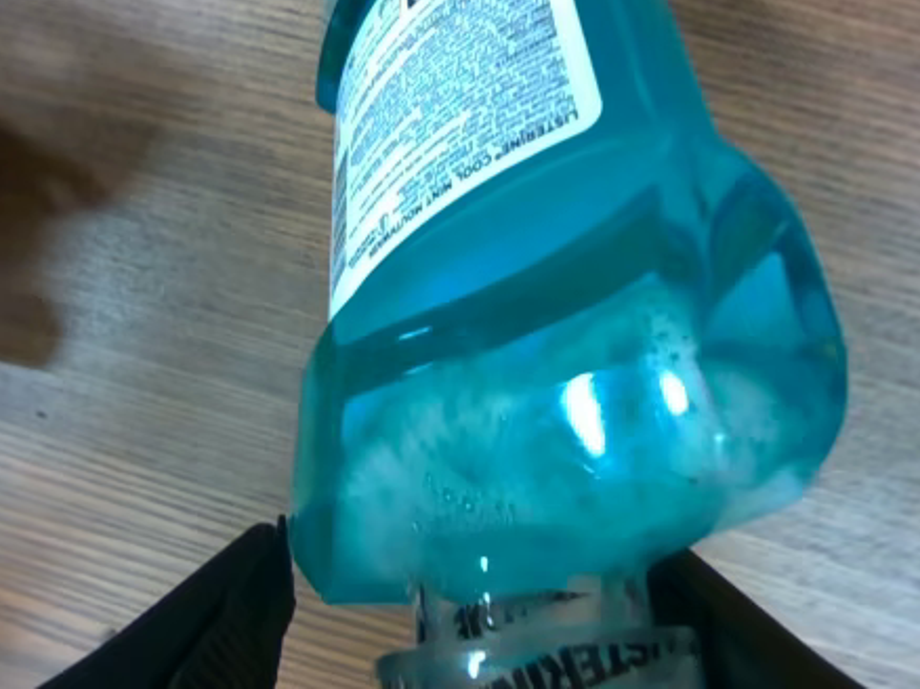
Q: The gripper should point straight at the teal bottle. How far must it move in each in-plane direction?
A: Needs 0.012 metres right and 0.036 metres up to point at the teal bottle.
